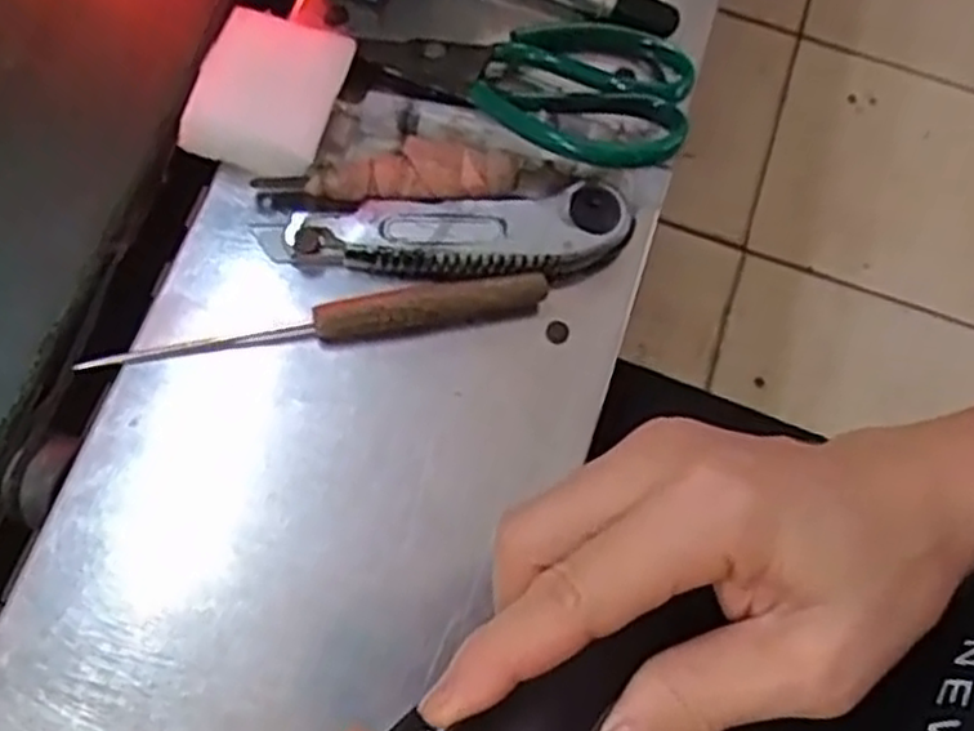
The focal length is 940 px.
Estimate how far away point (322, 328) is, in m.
0.40
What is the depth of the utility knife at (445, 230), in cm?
42.0
